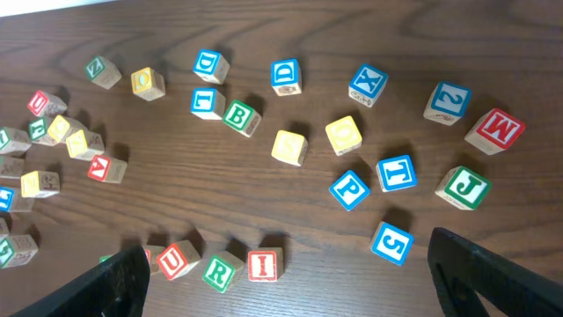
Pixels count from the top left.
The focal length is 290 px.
gripper has to go left to reach the block at (497,129)? Yes or no?
No.

How far left or right of the fingertips is the blue-framed cube at (348,189)? Reply in plain English.
For the blue-framed cube at (348,189): 6.8 cm right.

If I'm looking through this camera, how far away is the blue-framed cube at (348,189)? Reply in plain English.
Roughly 28.3 cm from the viewpoint.

